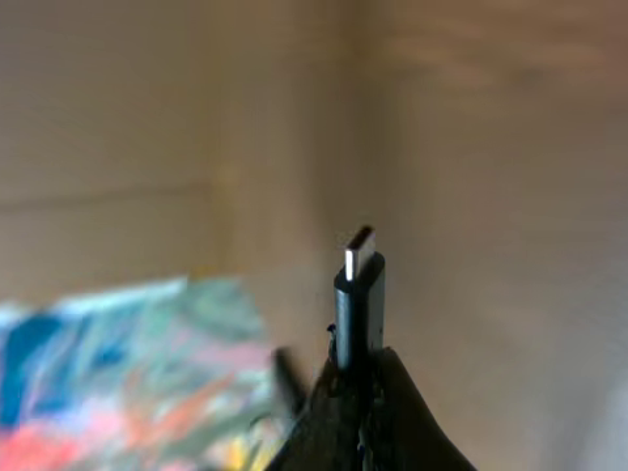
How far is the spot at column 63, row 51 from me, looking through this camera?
68.4 centimeters.
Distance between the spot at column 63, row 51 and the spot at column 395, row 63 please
63.8 centimeters.
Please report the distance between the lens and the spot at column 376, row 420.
6.8 centimeters.
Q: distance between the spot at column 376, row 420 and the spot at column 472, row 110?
17.1 centimeters.
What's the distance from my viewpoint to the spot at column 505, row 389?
20.2 centimeters.
